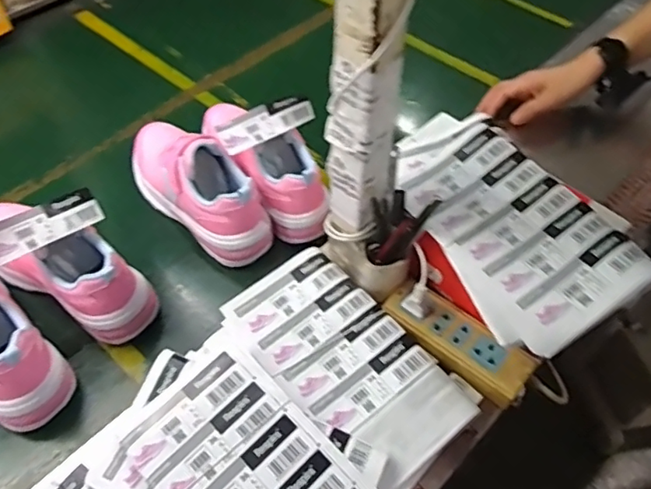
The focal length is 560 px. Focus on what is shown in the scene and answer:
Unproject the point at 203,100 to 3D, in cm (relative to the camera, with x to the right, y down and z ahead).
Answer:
(-19.7, -23.1, 89.9)

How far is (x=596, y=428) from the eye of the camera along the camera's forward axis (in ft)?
3.890

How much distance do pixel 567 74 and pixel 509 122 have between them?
0.096 metres

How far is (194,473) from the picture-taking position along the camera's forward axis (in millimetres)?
481

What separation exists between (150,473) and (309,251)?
269 mm

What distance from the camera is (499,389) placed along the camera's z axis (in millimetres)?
547

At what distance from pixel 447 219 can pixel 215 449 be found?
31.4cm

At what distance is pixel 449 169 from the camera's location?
61.1 centimetres

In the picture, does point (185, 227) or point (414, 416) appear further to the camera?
point (185, 227)

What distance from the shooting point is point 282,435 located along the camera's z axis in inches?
19.61

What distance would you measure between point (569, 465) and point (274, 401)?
930 millimetres

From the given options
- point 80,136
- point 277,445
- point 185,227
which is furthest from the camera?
point 80,136

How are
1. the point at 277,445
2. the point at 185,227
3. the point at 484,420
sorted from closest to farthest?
the point at 277,445 < the point at 484,420 < the point at 185,227

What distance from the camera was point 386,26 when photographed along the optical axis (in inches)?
16.27

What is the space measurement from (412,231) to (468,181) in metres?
0.089

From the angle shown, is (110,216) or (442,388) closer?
(442,388)

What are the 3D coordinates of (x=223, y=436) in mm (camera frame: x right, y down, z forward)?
(-91, 171, 498)

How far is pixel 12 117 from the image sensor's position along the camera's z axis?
0.971 meters

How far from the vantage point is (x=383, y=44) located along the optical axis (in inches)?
16.66

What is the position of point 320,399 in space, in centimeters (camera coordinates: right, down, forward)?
(-0.5, 14.8, 54.0)

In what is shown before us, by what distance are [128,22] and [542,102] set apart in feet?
2.512

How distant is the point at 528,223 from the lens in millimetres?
561

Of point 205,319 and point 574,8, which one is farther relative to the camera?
point 574,8
